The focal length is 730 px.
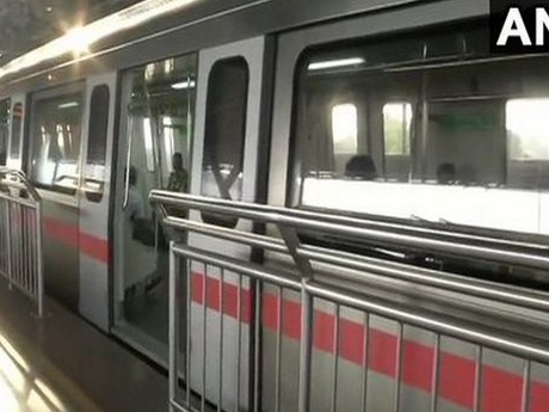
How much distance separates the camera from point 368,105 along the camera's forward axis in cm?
279

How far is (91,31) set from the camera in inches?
223

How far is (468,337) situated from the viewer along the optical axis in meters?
2.05

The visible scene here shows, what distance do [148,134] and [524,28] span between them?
3.18 metres

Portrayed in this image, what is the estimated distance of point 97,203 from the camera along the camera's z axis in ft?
17.6

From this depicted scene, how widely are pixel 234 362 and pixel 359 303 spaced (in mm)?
1279

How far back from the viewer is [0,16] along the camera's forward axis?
1154 centimetres

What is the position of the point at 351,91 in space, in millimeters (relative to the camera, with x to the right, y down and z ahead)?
(300, -446, 2854)

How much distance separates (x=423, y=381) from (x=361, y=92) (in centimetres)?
110

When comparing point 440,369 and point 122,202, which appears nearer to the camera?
point 440,369

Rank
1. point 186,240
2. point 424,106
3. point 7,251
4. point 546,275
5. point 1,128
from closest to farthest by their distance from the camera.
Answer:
point 546,275
point 424,106
point 186,240
point 7,251
point 1,128

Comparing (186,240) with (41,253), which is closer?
(186,240)

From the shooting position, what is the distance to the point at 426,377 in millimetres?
2460

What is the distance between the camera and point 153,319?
529 centimetres

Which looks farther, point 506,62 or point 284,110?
point 284,110

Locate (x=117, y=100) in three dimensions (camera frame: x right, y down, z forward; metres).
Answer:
(-1.08, -0.72, 5.03)

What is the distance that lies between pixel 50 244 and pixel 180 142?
2.54 meters

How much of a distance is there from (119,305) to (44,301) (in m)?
1.46

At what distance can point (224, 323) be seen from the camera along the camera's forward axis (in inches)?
142

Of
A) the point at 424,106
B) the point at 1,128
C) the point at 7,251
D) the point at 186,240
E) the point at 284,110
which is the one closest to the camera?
the point at 424,106

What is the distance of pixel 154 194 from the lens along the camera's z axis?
3508mm

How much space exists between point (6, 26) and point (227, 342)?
10.4 meters

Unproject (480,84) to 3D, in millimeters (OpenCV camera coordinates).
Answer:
(662, -391, 2351)
